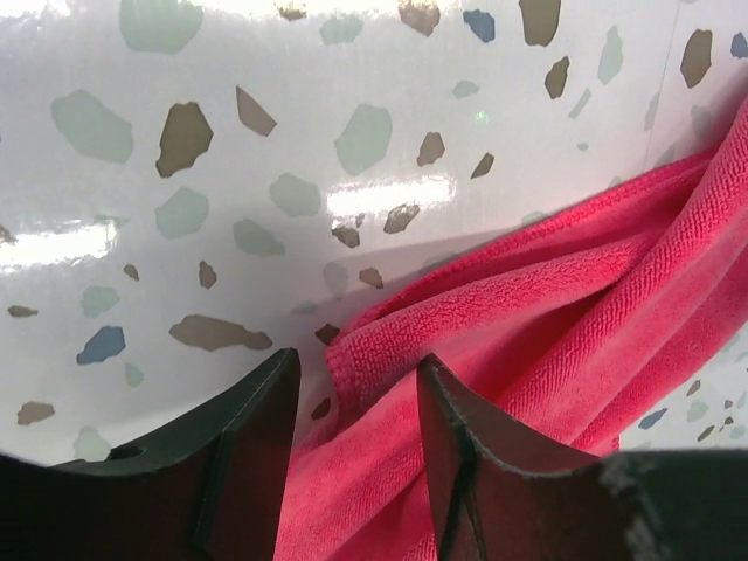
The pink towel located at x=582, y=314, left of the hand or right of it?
Right
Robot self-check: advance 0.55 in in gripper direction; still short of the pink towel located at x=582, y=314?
Yes
